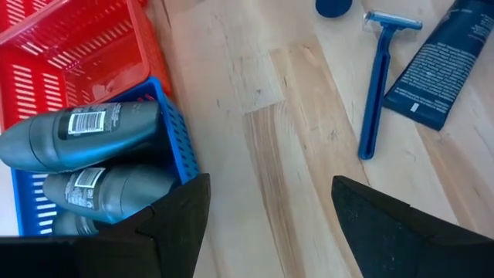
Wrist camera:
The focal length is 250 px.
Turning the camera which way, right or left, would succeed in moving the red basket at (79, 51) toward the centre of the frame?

left

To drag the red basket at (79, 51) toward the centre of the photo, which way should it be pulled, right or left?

right

